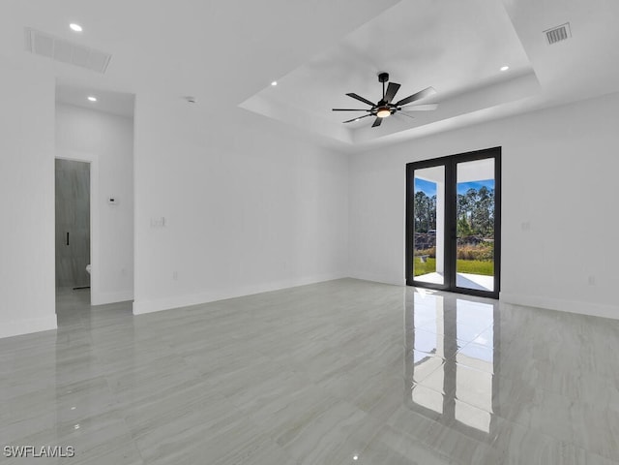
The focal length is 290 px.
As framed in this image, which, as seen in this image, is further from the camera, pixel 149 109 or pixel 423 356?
pixel 149 109

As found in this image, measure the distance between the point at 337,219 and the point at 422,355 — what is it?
4.69 metres

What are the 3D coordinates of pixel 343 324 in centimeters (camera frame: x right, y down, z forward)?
(44, 118, 374)

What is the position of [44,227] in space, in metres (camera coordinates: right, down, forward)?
(-3.23, -0.06, 3.53)

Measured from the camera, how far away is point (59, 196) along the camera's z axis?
6.21 metres

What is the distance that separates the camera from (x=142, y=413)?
75.1 inches

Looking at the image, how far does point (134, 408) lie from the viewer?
196 cm

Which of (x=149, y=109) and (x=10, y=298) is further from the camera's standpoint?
(x=149, y=109)

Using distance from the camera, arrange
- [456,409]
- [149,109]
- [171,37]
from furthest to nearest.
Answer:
[149,109] > [171,37] > [456,409]

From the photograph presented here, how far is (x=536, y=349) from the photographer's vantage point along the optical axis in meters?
2.96

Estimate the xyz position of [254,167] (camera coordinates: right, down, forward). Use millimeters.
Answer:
(-1050, -1254, 5582)

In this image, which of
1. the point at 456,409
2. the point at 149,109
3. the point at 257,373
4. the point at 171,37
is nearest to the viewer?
the point at 456,409

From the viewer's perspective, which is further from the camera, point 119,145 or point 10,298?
point 119,145

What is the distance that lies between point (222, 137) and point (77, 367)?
3.87m

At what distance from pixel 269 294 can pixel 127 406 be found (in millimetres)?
3566

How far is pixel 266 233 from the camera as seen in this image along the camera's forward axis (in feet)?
19.0

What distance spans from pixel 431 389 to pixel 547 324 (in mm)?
2695

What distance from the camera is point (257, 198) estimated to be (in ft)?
18.5

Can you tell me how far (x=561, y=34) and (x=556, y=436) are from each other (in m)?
3.43

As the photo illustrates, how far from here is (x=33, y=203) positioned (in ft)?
11.3

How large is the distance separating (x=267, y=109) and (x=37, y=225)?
3.59 meters

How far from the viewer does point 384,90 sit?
15.1 ft

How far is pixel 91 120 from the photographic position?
14.9ft
